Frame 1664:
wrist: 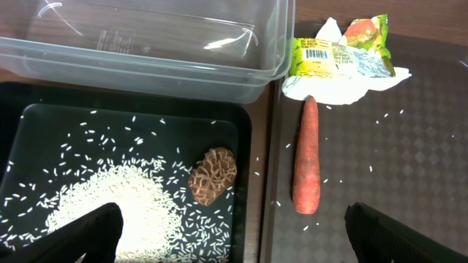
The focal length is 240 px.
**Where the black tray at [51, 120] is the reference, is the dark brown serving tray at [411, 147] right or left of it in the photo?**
right

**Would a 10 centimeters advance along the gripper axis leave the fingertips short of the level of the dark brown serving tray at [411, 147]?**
yep

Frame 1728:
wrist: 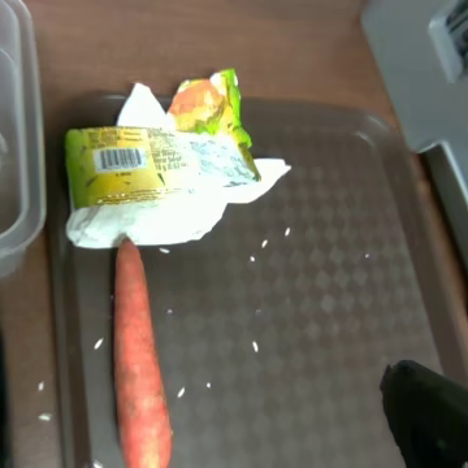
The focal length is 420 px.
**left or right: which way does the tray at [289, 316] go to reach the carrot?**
left

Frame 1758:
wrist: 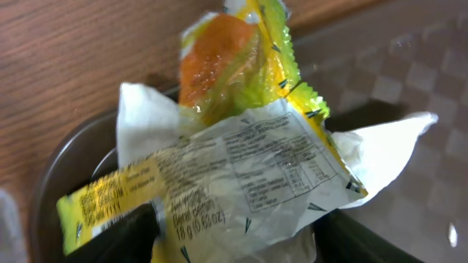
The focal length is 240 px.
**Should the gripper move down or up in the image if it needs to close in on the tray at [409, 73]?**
up

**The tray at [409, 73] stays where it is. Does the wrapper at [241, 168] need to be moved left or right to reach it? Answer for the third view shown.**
right

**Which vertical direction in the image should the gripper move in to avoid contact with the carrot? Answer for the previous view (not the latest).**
up

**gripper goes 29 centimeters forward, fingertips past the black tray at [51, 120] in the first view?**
yep

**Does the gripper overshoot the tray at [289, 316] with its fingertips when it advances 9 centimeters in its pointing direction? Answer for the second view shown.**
nope

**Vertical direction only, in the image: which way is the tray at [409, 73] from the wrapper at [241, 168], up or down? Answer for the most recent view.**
up

